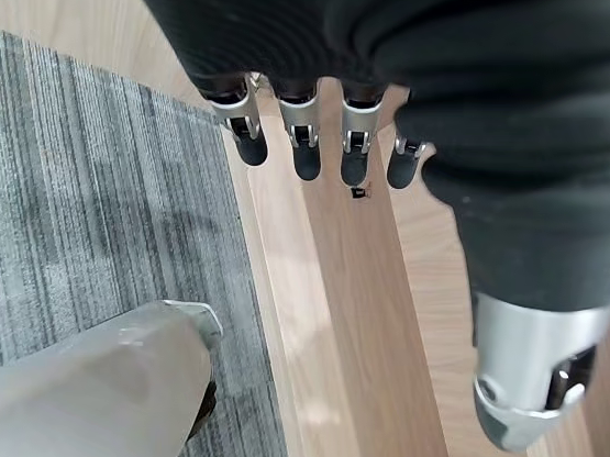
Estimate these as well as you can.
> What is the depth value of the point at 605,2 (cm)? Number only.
3.8
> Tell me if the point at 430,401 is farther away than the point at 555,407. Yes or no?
yes
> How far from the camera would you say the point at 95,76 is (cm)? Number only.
55.6
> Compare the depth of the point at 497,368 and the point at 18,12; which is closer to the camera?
point at 497,368
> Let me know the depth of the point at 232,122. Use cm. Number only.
15.5
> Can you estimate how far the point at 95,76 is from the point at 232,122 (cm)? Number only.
51.7
